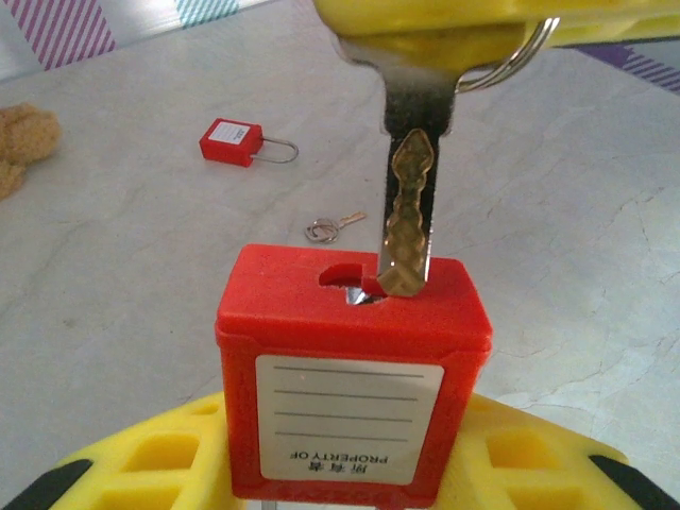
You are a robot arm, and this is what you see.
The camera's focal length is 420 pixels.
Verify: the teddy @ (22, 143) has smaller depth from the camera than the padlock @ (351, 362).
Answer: no
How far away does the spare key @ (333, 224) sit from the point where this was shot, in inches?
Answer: 13.1 in
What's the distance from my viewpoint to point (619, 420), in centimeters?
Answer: 24.3 cm
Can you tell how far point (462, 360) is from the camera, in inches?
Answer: 2.4 in
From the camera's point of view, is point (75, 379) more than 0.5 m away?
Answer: no
